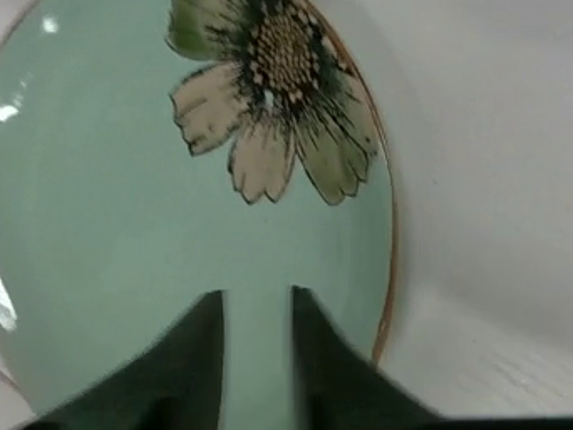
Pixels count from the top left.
> What distance is the spot at <171, 228> from the camera at? Tell me briefly.
Its depth is about 0.253 metres.
> i need the depth for the spot at <51, 2>
Tell me briefly.
Roughly 0.254 metres.
> In this picture, how far from the camera is the spot at <451, 352>? Tell me briefly.
The camera is 0.202 metres from the spot at <451, 352>.
> Roughly how far is the spot at <409, 318> from the spot at <451, 352> in the actual scene? Tell me briefly.
I get 0.016 metres.
> I need the actual distance from the spot at <409, 56> to the spot at <240, 32>, not the on-screen one. Tell me briefly.
I get 0.058 metres.
> what depth is the spot at <409, 56> at
Tell me briefly.
It's about 0.202 metres away.
> the camera and the spot at <466, 380> more than 0.09 metres apart? Return a boolean.
True
> Can you tell how far the spot at <409, 318> is from the camera? Tell me briefly.
Roughly 0.208 metres from the viewpoint.
